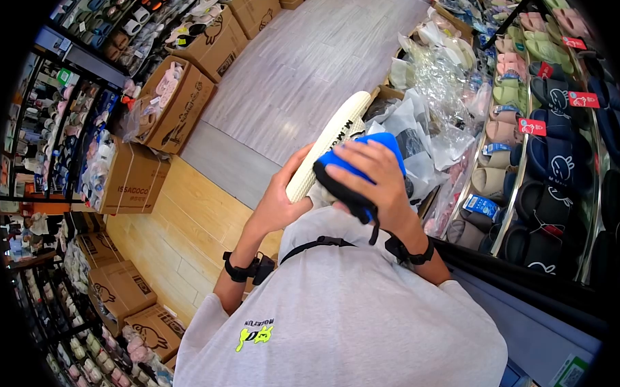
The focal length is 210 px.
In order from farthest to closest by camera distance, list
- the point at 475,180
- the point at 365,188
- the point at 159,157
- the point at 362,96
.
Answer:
the point at 159,157
the point at 475,180
the point at 362,96
the point at 365,188

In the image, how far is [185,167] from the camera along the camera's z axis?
5.674 feet

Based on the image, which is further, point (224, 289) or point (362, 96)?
point (224, 289)

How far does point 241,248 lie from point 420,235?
0.325 meters

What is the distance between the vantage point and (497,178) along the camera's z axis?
470 mm

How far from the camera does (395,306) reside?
0.253 metres

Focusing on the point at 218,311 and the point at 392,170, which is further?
the point at 218,311

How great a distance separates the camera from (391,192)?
26.5cm

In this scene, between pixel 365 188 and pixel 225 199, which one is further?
pixel 225 199

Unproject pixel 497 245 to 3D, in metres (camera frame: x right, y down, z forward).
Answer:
(0.411, 0.115, 0.311)

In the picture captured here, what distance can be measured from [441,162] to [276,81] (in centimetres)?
157.0

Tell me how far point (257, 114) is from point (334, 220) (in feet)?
4.773

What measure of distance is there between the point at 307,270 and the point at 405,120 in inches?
25.81

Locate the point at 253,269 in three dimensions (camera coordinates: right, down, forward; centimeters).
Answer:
(-11.3, 15.2, 39.2)

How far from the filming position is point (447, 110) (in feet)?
2.328

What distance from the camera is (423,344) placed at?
0.576 feet

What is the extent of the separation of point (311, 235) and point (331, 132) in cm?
28.7

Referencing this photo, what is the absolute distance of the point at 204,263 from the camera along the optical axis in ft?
5.355

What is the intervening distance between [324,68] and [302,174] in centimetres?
174.6

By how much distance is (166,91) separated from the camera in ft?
4.149

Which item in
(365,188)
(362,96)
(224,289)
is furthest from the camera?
(224,289)

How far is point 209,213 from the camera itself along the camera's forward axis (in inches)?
65.02

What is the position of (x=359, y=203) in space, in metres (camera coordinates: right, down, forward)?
(0.067, 0.014, 0.276)
